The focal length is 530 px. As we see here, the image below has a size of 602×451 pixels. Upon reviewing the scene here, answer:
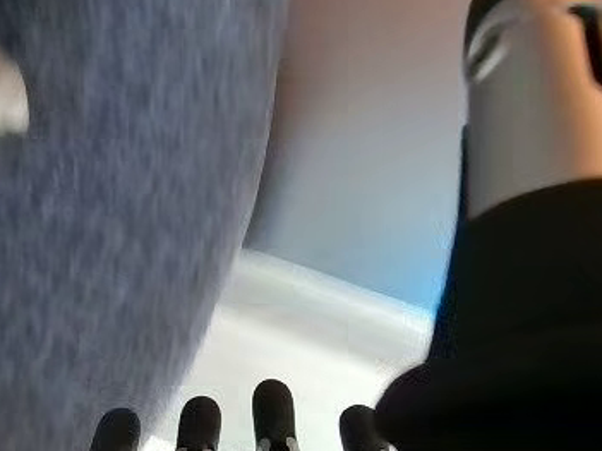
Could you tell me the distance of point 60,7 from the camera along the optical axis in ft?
1.03

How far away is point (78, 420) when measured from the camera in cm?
28.0

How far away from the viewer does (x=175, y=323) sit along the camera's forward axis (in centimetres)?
33.1

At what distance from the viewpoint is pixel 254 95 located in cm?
35.8

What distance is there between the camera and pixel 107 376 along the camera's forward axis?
0.30 metres

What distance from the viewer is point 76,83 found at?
315 millimetres

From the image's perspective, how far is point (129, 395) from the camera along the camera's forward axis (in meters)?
0.30
